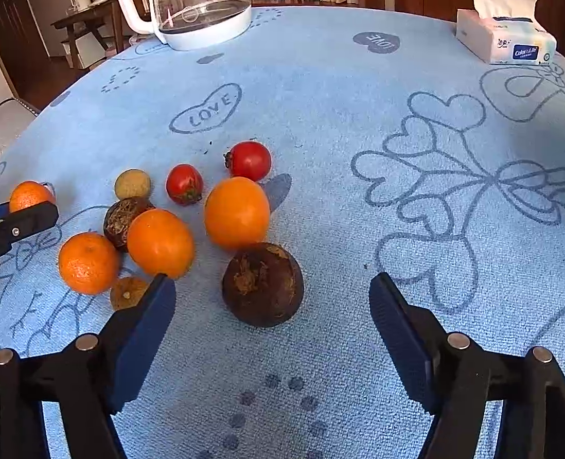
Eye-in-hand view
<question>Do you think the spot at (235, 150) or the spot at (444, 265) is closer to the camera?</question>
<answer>spot at (444, 265)</answer>
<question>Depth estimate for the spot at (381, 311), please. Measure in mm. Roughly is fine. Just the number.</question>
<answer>100</answer>
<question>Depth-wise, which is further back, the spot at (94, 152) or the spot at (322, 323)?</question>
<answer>spot at (94, 152)</answer>
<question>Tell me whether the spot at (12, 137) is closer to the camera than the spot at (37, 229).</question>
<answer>No.</answer>
